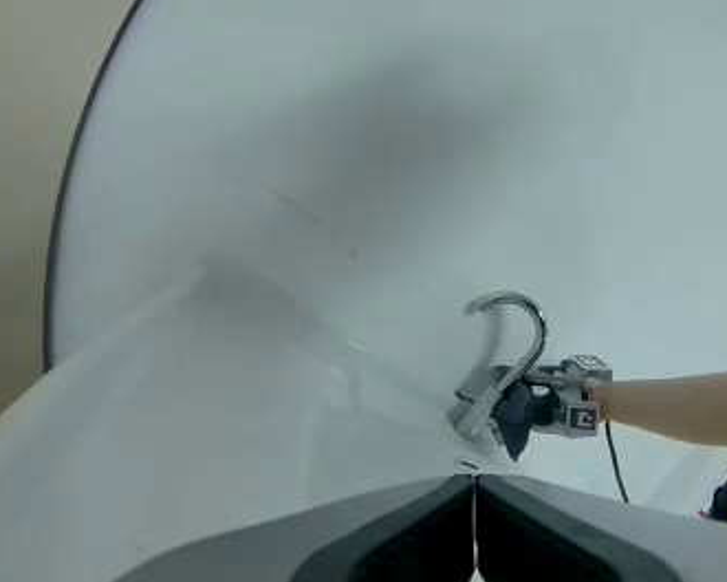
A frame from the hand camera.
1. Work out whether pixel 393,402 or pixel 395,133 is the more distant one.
Pixel 393,402.
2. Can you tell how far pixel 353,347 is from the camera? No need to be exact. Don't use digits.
Fifty-five centimetres.
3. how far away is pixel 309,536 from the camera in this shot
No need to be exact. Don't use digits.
Seven centimetres.
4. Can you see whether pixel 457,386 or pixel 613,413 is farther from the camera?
Pixel 457,386.
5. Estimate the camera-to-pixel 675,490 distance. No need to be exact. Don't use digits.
Seventy-three centimetres.
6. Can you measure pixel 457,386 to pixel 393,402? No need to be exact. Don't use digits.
Thirteen centimetres.
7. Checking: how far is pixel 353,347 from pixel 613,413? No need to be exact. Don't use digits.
Forty-four centimetres.
